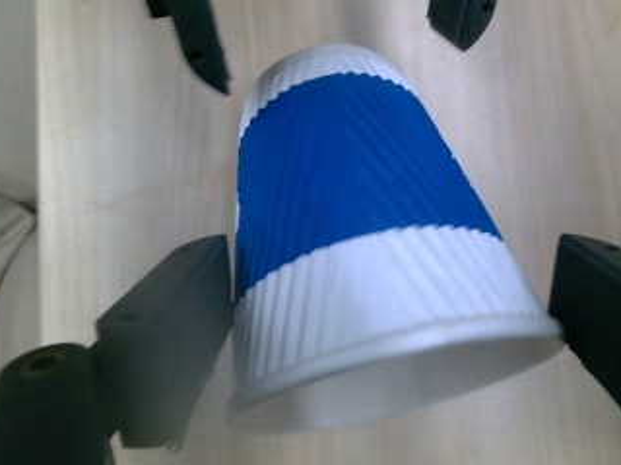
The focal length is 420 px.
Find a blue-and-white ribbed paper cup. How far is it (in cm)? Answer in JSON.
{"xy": [369, 241], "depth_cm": 8.0}
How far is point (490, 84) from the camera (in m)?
0.172
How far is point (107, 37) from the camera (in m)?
0.165
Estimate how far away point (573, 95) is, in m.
0.174
